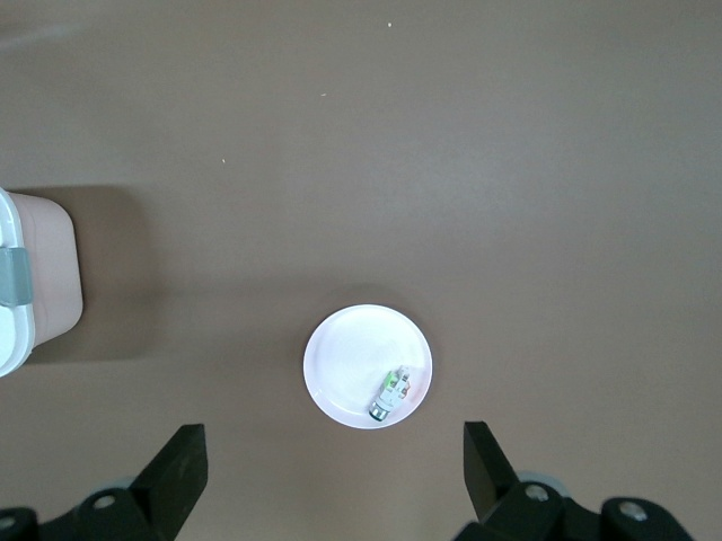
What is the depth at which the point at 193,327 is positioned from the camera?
0.64m

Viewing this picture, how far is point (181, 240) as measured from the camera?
2.052 feet

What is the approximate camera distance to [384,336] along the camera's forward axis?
0.63m

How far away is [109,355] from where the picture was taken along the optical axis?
0.65 metres

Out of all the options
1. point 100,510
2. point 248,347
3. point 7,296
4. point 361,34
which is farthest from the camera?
point 248,347

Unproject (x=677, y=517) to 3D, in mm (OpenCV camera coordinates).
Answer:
(477, 374, 659)

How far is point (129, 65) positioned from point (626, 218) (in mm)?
724

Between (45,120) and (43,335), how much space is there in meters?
0.30

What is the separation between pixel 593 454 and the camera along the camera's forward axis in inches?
25.59

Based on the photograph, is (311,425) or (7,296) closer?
(7,296)

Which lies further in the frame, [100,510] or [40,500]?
[40,500]

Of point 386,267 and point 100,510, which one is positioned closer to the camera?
point 100,510

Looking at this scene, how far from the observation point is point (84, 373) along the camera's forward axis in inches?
25.70

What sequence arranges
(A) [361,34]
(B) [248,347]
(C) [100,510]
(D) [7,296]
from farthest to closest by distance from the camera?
(B) [248,347], (A) [361,34], (D) [7,296], (C) [100,510]

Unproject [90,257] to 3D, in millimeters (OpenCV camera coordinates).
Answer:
(-398, -21, 631)

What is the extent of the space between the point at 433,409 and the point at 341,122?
17.14 inches

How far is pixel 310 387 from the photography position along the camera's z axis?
2.069 ft

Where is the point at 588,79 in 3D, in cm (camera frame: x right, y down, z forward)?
(30.5, -26.2, 58.7)

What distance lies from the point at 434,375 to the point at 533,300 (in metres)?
0.18

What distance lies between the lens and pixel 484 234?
615mm

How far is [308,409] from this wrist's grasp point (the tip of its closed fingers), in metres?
0.51

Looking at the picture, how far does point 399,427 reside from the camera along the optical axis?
0.65m

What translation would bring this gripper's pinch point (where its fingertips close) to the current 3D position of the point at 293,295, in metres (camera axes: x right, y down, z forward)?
(-0.090, -0.026, 0.468)

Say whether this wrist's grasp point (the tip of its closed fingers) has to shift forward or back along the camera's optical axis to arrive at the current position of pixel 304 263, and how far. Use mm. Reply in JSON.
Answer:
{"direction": "forward", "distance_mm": 462}

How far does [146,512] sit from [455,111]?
59.0 cm

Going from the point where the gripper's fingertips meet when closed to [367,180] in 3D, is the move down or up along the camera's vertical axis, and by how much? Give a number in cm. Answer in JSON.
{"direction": "up", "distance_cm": 18.7}

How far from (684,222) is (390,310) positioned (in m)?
0.43
